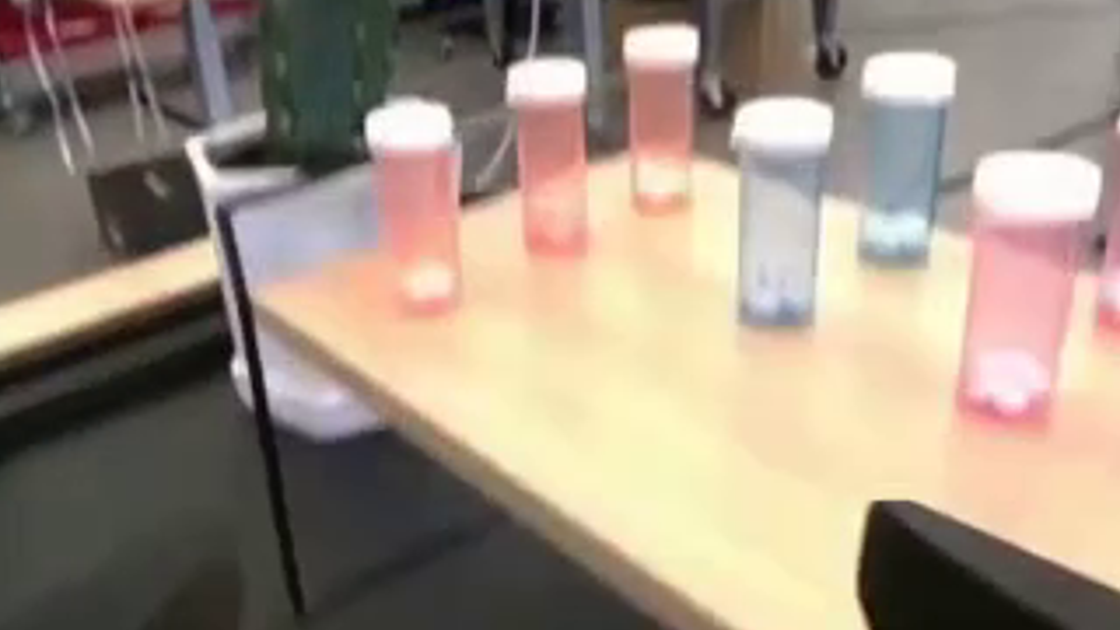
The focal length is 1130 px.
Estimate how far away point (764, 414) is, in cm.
29.7
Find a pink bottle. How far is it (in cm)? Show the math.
Position in the image: (1037, 190)
Edge pixels: (1019, 422), (1039, 153)
Apparent span = √((1039 - 1019)² + (422 - 153)²) = 270 px
Real span ≈ 6.7 cm
Distance = focal length × real span / apparent span = 1130 × 6.7 / 270 = 28.0 cm
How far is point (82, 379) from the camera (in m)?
0.634
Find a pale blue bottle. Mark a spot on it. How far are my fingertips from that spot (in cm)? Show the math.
Where the fingertips would meet: at (547, 544), depth ≈ 10.9 cm
Pale blue bottle: at (778, 134), depth ≈ 31.2 cm
Forward = object depth - fingertip depth = 31.2 - 10.9 = 20.3 cm
Right of the fingertips ≈ 8.4 cm
Down from the fingertips ≈ -7.9 cm
Total distance = √(forward² + right² + down²) = √(20.3² + 8.4² + (-7.9)²) = 23.3 cm
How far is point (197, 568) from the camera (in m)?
0.090
